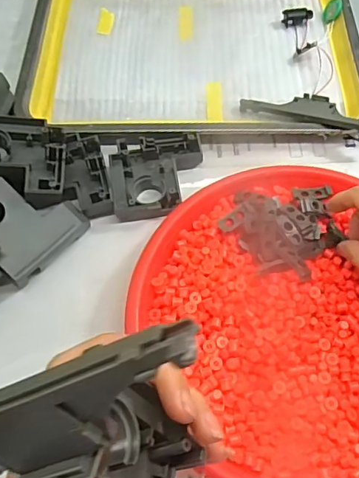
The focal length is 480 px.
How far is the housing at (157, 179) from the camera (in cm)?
42.9
